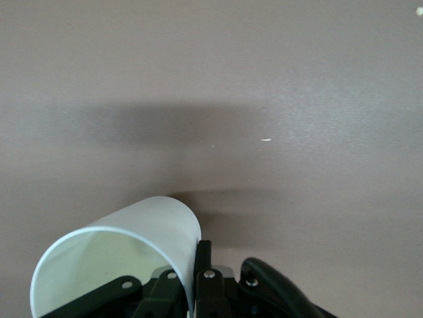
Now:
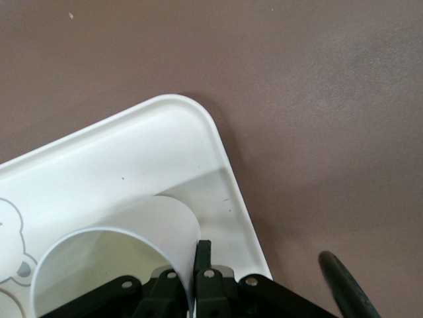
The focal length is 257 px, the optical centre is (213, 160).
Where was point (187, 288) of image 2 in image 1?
on the gripper
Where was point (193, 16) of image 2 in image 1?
out of view
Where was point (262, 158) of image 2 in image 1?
out of view
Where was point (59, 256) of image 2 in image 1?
moved
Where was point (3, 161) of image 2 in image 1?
out of view
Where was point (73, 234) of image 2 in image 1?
moved
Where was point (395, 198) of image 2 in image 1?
[21, 280]
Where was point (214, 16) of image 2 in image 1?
out of view
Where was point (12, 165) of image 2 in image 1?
out of view
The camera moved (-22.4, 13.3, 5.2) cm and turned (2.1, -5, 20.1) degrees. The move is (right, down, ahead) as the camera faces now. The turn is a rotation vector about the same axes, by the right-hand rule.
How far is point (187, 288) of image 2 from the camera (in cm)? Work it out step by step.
In image 1: it moves with the camera, so can't triangulate
Estimated depth ≈ 11.2 cm
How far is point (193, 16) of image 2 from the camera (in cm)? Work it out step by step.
In image 1: out of view, so can't triangulate
Estimated depth ≈ 17.5 cm
